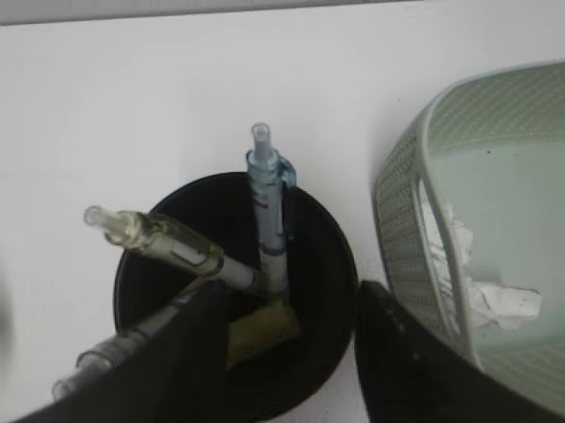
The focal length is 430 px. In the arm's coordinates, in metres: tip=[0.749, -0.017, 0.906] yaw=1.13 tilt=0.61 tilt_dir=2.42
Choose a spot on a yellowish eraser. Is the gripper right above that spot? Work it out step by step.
Yellowish eraser: at (260, 327)
Spot straight below the gripper: (257, 310)
Gap right in the picture ≈ 0.002 m
Gap up in the picture ≈ -0.007 m
Picture right, in the arm's axes = (cos(yaw), sin(yaw)) = (cos(1.13), sin(1.13)) = (0.427, 0.904)
Picture up, in the arm's axes = (-sin(yaw), cos(yaw)) = (-0.904, 0.427)
Move = gap right × picture right + gap up × picture up = 0.002 × (0.427, 0.904) + (-0.007) × (-0.904, 0.427) = (0.007, -0.001) m
Goal = tip + move = (0.749, -0.017) + (0.007, -0.001) = (0.756, -0.018) m
Length of the move = √(0.007² + (-0.001)²) = 0.007 m
Lined up (within 0.02 m)? 0.007 < 0.02, so yes
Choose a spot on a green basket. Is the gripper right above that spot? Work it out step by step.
Green basket: at (406, 221)
Spot straight below the gripper: (257, 310)
Gap right in the picture ≈ 0.070 m
Gap up in the picture ≈ 0.041 m
Picture right, in the arm's axes = (cos(yaw), sin(yaw)) = (cos(1.13), sin(1.13)) = (0.427, 0.904)
Picture up, in the arm's axes = (-sin(yaw), cos(yaw)) = (-0.904, 0.427)
Move = gap right × picture right + gap up × picture up = 0.070 × (0.427, 0.904) + 0.041 × (-0.904, 0.427) = (-0.007, 0.081) m
Goal = tip + move = (0.749, -0.017) + (-0.007, 0.081) = (0.742, 0.064) m
Length of the move = √((-0.007)² + 0.081²) = 0.081 m
Lined up (within 0.02 m)? 0.081 ≥ 0.02, so no
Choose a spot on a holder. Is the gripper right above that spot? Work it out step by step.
Holder: at (346, 256)
Spot straight below the gripper: (257, 310)
Gap right in the picture ≈ 0.027 m
Gap up in the picture ≈ 0.022 m
Picture right, in the arm's axes = (cos(yaw), sin(yaw)) = (cos(1.13), sin(1.13)) = (0.427, 0.904)
Picture up, in the arm's axes = (-sin(yaw), cos(yaw)) = (-0.904, 0.427)
Move = gap right × picture right + gap up × picture up = 0.027 × (0.427, 0.904) + 0.022 × (-0.904, 0.427) = (-0.008, 0.034) m
Goal = tip + move = (0.749, -0.017) + (-0.008, 0.034) = (0.741, 0.017) m
Length of the move = √((-0.008)² + 0.034²) = 0.035 m
Lined up (within 0.02 m)? 0.035 ≥ 0.02, so no
